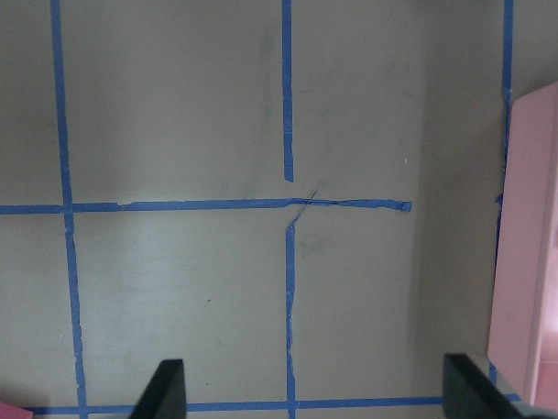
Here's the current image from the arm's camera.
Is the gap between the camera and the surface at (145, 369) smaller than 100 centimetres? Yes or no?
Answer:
yes
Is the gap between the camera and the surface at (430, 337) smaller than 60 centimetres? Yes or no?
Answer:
yes
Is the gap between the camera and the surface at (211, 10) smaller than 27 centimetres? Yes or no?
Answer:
no
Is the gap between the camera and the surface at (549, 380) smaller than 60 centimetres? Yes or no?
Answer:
yes
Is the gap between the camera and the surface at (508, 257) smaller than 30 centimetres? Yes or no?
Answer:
no
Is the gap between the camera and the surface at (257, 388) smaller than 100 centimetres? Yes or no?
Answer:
yes
